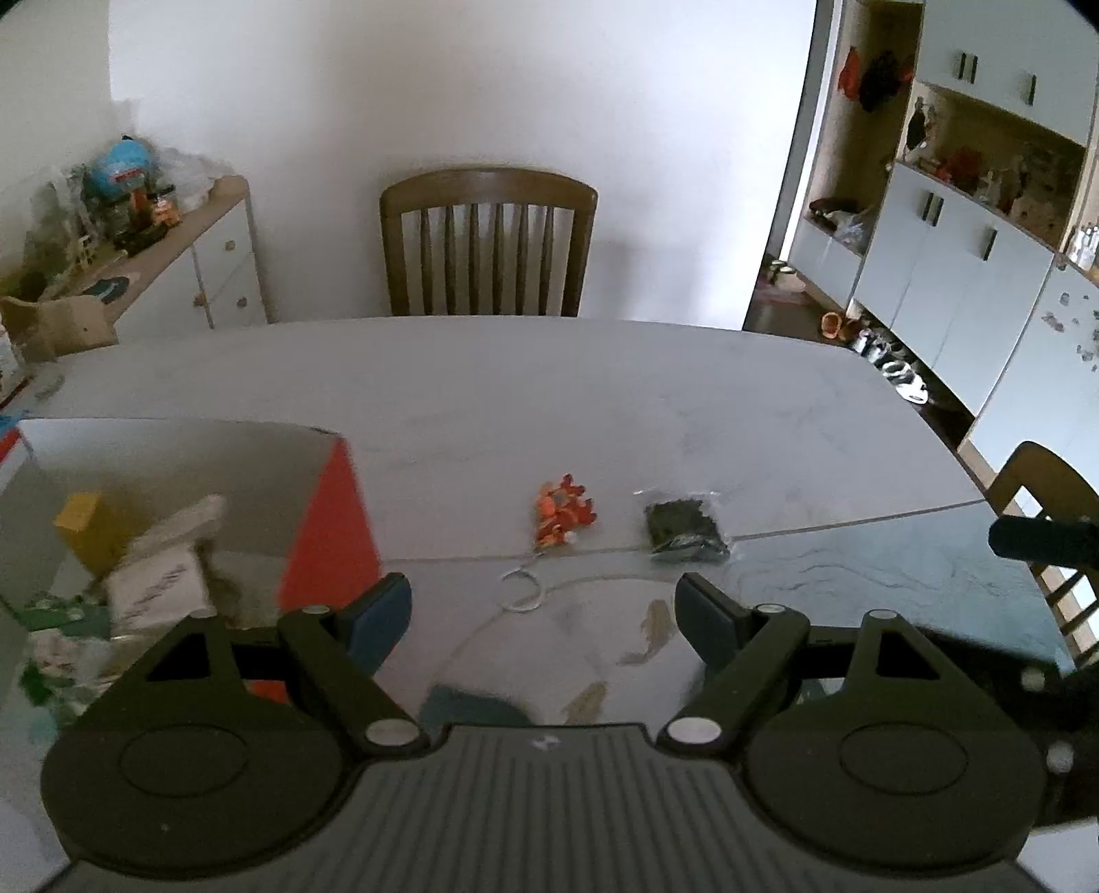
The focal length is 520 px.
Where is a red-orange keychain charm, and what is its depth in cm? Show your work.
Pixel: (565, 512)
Endpoints: (535, 523), (591, 499)
Apparent size = sqrt((591 - 535)^2 + (523 - 499)^2) = 61 px
True size: about 4.1 cm
Depth = focal length * true size / apparent size = 520 * 4.1 / 61 = 35.0 cm
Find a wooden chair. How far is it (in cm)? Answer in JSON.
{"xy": [490, 185], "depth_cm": 93.8}
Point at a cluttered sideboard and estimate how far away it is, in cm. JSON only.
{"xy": [138, 241], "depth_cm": 62.2}
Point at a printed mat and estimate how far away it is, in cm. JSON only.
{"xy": [859, 571], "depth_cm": 32.3}
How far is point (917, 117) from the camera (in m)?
1.511
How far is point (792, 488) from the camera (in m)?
0.381
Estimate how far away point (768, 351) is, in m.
0.533
